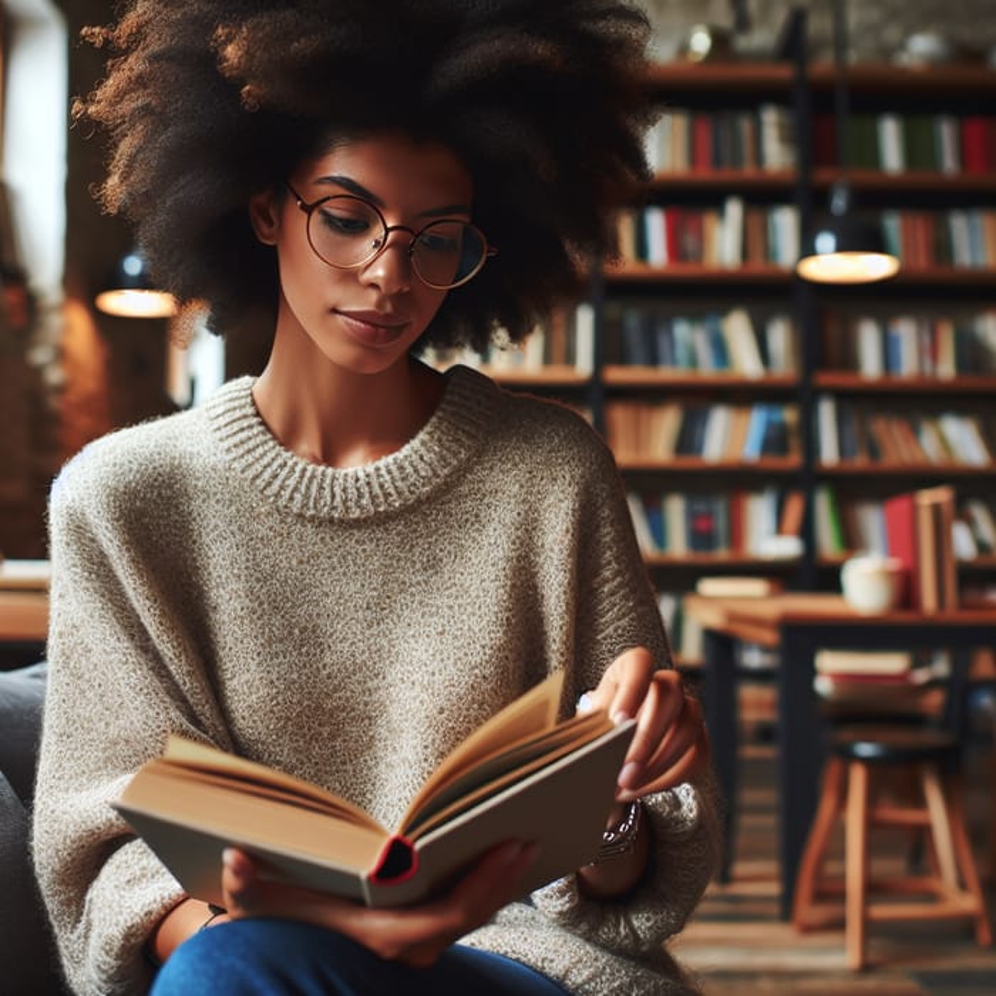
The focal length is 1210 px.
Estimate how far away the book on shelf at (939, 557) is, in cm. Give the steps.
Edge pixels: (934, 487), (939, 612)
Real span ≈ 29.7 cm
Span in the image = sqrt((939 - 934)^2 + (612 - 487)^2) = 125 px
Distance = focal length * real span / span in the image = 1210 * 29.7 / 125 = 287.5 cm
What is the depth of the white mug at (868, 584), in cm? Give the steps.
Edge pixels: (840, 583), (904, 583)
Real span ≈ 15.1 cm
Span in the image = 904 - 840 = 64 px
Distance = focal length * real span / span in the image = 1210 * 15.1 / 64 = 285.5 cm
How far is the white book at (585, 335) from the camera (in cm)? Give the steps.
Edge pixels: (585, 303), (583, 374)
Real span ≈ 29.2 cm
Span in the image = sqrt((585 - 583)^2 + (374 - 303)^2) = 71 px
Distance = focal length * real span / span in the image = 1210 * 29.2 / 71 = 497.6 cm
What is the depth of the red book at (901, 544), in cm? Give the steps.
Edge pixels: (900, 495), (905, 605)
Real span ≈ 27.4 cm
Span in the image = sqrt((905 - 900)^2 + (605 - 495)^2) = 110 px
Distance = focal length * real span / span in the image = 1210 * 27.4 / 110 = 301.4 cm
